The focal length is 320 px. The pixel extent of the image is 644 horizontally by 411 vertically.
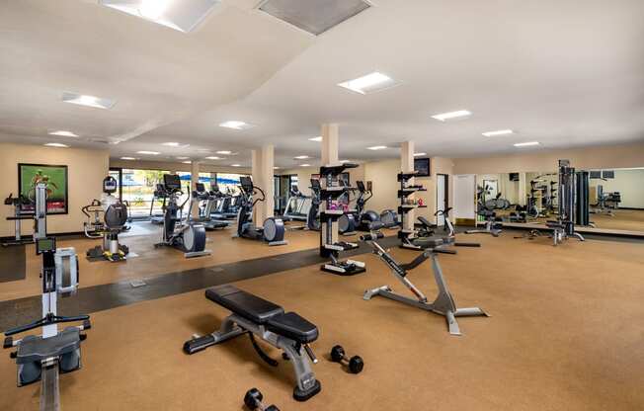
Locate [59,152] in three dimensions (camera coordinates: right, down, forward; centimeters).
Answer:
(-725, -146, 891)

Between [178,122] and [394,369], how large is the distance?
5568mm

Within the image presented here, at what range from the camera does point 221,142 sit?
27.8 ft

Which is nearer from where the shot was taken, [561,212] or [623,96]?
[623,96]

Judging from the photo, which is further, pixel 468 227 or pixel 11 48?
pixel 468 227

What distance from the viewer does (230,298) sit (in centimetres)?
260

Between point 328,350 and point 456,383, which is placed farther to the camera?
point 328,350

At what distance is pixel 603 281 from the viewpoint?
4488 mm

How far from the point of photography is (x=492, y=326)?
9.84ft

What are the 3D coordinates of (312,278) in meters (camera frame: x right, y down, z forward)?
(-0.14, 1.05, 4.65)

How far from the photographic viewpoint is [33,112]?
16.2 feet

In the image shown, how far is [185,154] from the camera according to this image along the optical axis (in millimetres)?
11195

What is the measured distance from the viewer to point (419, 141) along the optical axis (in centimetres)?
830

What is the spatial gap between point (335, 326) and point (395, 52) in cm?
263

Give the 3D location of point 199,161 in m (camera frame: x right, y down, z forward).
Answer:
(-5.09, -1.82, 13.34)

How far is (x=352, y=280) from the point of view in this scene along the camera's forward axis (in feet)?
15.0

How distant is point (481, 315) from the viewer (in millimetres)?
3250

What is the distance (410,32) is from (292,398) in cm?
283

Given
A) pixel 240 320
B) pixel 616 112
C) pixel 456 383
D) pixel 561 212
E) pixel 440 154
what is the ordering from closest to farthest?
pixel 456 383 → pixel 240 320 → pixel 616 112 → pixel 561 212 → pixel 440 154

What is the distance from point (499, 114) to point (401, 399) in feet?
16.8

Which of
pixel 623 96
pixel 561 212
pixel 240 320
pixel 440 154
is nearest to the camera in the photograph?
pixel 240 320

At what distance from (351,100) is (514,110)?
2732 mm

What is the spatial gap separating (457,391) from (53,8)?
363 centimetres
